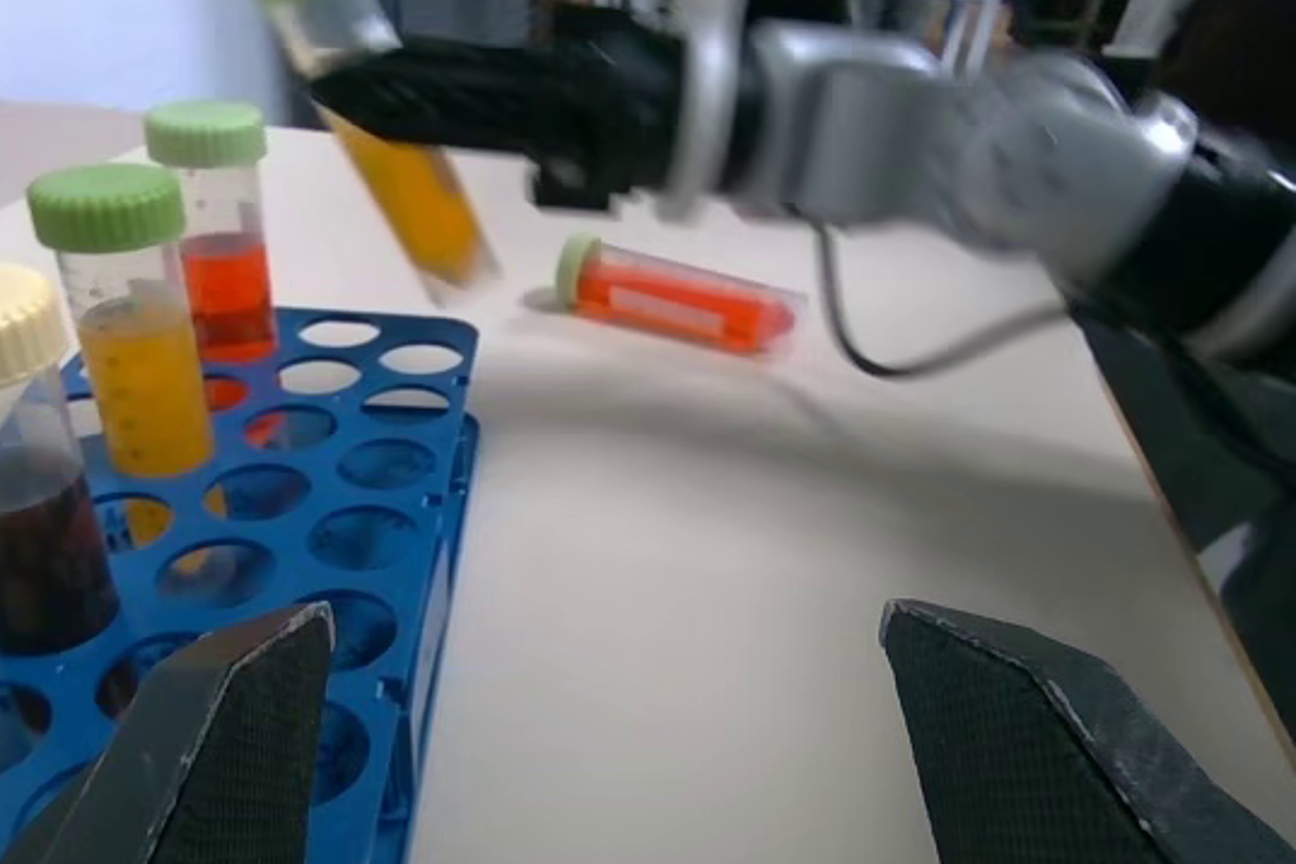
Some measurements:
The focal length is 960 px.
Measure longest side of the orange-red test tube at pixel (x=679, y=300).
110 mm

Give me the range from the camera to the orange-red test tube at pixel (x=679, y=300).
428 mm

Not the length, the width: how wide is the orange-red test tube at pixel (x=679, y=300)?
33 mm

